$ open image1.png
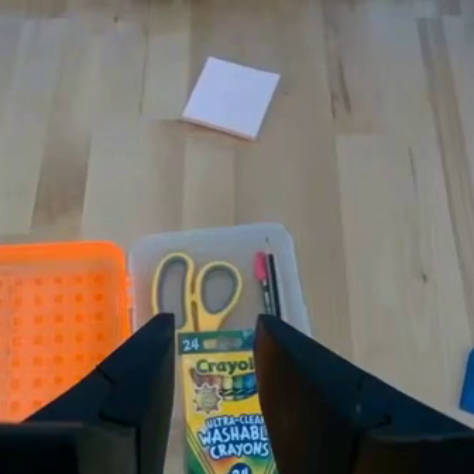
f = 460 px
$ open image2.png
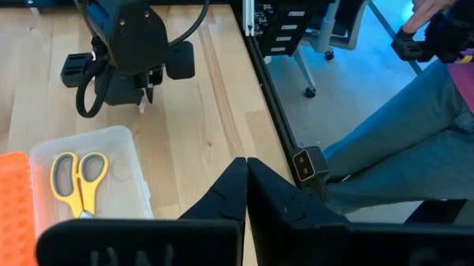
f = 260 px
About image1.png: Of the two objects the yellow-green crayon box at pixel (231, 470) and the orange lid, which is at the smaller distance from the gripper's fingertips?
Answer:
The yellow-green crayon box
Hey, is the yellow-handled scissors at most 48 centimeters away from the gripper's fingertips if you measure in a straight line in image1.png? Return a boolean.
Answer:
True
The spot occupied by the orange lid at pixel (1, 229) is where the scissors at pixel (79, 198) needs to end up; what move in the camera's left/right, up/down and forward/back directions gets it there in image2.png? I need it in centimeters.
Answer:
Left: 8.3 centimeters, down: 3.2 centimeters, back: 2.7 centimeters
